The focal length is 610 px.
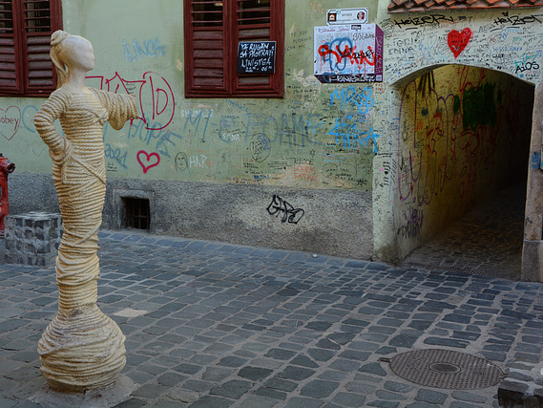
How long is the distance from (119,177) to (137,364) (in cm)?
545

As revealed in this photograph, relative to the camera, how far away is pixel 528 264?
7.43 metres

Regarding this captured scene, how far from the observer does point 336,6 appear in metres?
8.19

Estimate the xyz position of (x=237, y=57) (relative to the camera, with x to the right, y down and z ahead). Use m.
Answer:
(-0.50, -2.13, 8.87)

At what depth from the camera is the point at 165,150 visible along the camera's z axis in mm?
9506

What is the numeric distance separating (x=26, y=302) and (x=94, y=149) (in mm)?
2922

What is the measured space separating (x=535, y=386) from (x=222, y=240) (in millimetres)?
5995

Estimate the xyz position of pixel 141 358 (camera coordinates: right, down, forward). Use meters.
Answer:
(-1.07, 1.28, 5.03)

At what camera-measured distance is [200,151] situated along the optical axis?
9280 mm

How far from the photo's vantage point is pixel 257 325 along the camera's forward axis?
19.2ft

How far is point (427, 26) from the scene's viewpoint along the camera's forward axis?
25.1 feet

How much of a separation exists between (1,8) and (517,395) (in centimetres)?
1016

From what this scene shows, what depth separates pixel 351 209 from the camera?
27.5ft

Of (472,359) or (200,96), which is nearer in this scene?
(472,359)

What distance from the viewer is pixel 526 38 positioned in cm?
714

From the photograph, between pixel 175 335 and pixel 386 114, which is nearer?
pixel 175 335

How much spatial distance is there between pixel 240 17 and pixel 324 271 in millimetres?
3876

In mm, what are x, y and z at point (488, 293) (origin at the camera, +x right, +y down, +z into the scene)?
(2495, 1033, 6994)

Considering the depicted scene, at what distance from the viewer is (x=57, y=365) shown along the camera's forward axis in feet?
13.8

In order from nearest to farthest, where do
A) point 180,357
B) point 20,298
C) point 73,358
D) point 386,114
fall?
1. point 73,358
2. point 180,357
3. point 20,298
4. point 386,114

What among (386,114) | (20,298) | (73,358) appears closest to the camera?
(73,358)

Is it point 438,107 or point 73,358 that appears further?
point 438,107

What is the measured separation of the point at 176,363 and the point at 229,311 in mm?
1356
